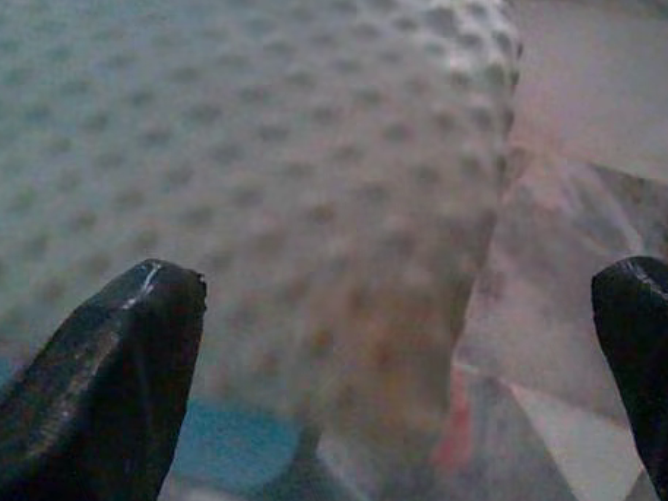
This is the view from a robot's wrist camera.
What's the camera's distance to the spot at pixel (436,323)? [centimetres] ~15.8 centimetres
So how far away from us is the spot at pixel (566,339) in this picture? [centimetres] ~59.2 centimetres
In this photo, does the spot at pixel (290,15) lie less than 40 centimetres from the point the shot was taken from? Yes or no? Yes
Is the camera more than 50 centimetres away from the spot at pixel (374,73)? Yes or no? No
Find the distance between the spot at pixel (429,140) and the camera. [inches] ~7.0 inches
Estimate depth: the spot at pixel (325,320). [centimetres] ~15.1 centimetres
